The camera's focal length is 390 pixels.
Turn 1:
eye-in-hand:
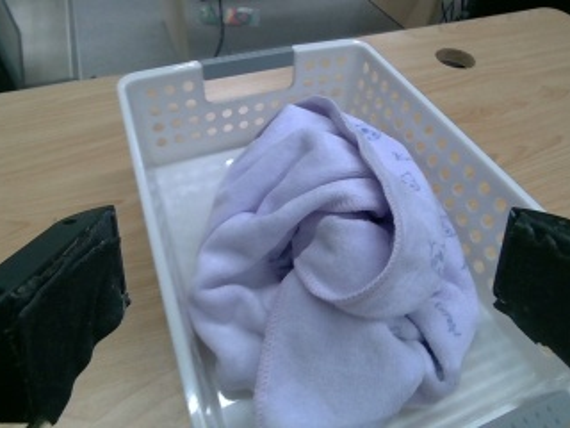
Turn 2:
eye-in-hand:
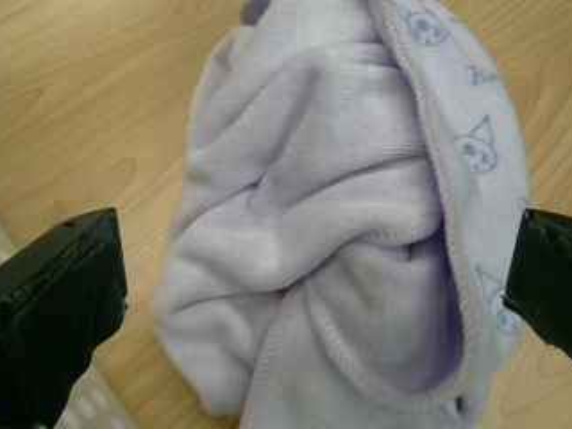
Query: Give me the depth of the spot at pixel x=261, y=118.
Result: About 6 inches from the camera.
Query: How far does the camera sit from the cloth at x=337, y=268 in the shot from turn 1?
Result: Looks like 8 inches.
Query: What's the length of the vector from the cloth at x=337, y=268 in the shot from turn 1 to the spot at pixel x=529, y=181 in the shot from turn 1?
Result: Best guess: 10 inches.
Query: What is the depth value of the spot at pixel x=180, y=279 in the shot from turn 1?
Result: Looks like 10 inches.
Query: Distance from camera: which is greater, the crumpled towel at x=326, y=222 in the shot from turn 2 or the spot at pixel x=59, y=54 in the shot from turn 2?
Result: The spot at pixel x=59, y=54 in the shot from turn 2 lies farther out.
